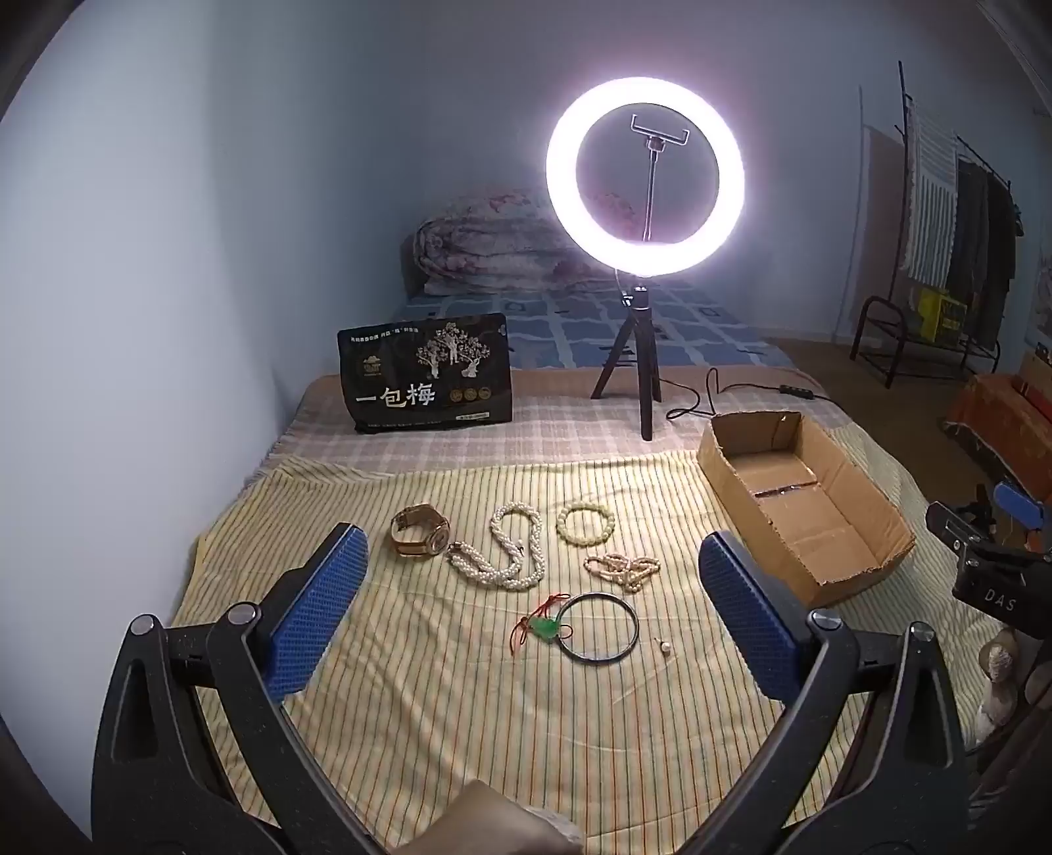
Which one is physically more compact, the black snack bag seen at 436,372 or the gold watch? the gold watch
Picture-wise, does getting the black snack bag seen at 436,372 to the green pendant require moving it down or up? down
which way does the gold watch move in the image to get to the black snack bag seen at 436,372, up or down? up
